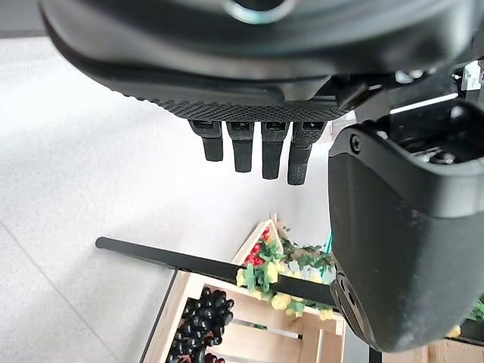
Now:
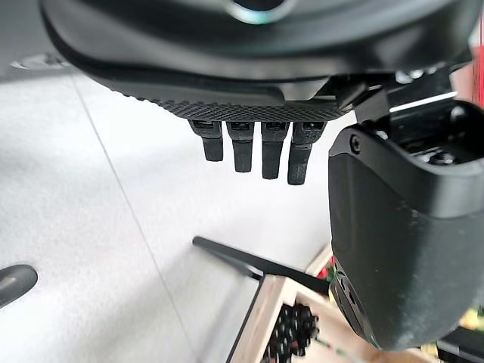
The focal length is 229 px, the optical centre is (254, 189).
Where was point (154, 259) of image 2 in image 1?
[43, 272]
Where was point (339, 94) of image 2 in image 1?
on the gripper
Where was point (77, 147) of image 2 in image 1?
out of view
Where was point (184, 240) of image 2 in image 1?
[84, 244]
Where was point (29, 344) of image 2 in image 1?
out of view
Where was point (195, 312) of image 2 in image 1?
[112, 319]
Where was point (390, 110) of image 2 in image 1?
on the gripper
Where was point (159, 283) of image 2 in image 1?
[57, 298]
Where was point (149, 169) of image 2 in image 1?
[16, 163]
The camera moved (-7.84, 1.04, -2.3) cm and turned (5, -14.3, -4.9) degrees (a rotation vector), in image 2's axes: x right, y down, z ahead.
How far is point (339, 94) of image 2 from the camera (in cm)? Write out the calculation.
Match in image 1: it moves with the camera, so can't triangulate
Depth by eye ≈ 6.6 cm
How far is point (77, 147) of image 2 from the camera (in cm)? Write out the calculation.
Match in image 1: out of view, so can't triangulate
Depth by eye ≈ 48.0 cm
